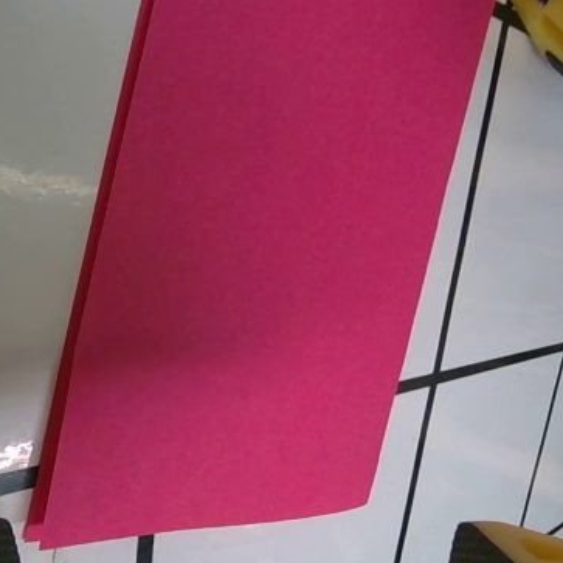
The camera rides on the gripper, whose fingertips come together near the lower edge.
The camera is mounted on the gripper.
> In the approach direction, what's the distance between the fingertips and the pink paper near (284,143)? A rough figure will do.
5 cm
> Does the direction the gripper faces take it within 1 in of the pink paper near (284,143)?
no
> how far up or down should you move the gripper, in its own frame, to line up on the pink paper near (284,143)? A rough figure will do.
5 cm up
